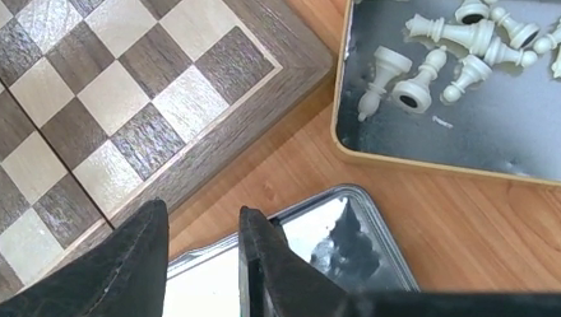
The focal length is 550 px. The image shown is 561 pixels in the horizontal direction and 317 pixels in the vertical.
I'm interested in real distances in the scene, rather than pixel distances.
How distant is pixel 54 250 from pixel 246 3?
16.5cm

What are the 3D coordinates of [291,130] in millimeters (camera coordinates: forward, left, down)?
(301, -5, -15)

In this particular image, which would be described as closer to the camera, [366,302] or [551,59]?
[366,302]

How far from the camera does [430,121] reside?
0.964ft

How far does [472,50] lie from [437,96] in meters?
0.028

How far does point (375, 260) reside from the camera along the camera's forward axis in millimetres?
292

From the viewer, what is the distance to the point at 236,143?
27.7 centimetres

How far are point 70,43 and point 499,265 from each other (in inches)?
9.95

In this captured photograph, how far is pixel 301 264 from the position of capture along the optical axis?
0.330ft

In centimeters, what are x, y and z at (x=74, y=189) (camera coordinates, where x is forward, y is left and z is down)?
(28.2, 11.0, 1.6)

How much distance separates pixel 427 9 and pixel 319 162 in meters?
0.099

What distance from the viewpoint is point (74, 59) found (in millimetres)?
288

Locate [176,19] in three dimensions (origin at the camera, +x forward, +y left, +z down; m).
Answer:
(0.286, 0.056, -0.074)

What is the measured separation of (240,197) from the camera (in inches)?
11.86

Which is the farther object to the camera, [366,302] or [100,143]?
[100,143]

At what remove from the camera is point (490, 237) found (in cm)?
29.0

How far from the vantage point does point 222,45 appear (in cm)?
28.3

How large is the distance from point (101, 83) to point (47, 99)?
0.105 feet

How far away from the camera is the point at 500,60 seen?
11.21 inches

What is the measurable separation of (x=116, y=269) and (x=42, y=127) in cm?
21.9
